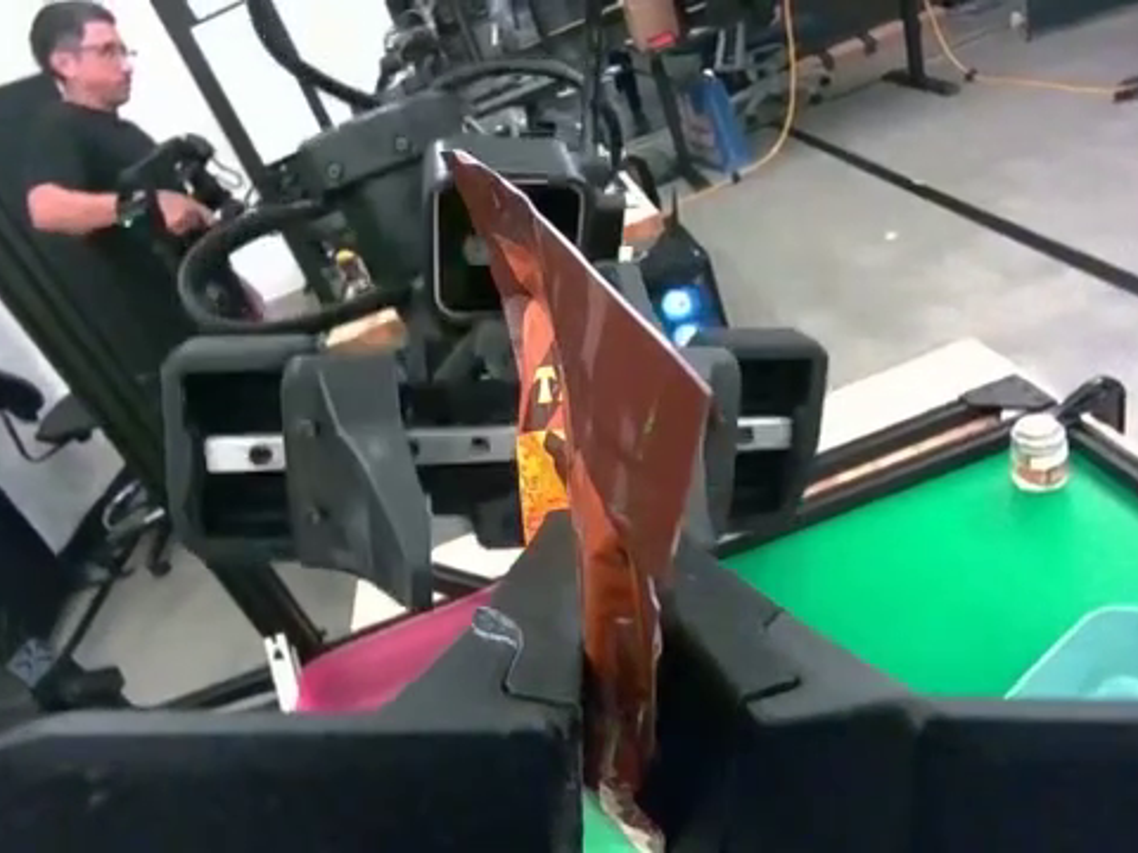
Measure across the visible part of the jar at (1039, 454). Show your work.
Actual size: about 6.8 cm
Endpoints: (1039, 413), (1039, 491)
Apparent size = 491 - 413 = 78 px
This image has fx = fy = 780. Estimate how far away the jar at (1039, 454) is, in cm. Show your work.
Depth = focal length * actual size / apparent size = 780 * 6.8 / 78 = 68.0 cm
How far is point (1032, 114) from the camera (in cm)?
356.3
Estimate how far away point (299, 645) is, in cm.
72.2
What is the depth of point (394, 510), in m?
0.157
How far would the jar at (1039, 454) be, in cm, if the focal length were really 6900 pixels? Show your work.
Depth = focal length * actual size / apparent size = 6900 * 6.8 / 78 = 601.5 cm
